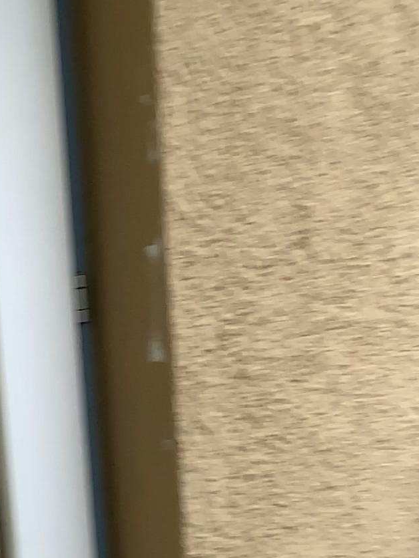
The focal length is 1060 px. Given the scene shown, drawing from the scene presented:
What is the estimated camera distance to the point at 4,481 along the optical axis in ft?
4.42

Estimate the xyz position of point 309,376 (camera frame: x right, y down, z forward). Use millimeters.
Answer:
(144, 141, 1550)

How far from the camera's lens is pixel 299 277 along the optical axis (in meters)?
1.52

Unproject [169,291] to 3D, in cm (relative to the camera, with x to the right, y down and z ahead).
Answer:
(-5, 2, 135)

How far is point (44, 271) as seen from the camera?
1.38 metres

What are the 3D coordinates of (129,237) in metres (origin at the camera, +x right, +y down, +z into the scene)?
(-0.10, -0.05, 1.37)

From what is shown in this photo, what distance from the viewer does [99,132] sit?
54.0 inches

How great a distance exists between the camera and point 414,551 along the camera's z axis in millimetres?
1773

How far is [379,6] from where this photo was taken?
161 centimetres

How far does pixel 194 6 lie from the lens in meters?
1.35

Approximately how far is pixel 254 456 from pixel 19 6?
0.67 m

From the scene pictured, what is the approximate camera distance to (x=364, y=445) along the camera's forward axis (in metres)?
1.66

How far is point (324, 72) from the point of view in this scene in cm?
153
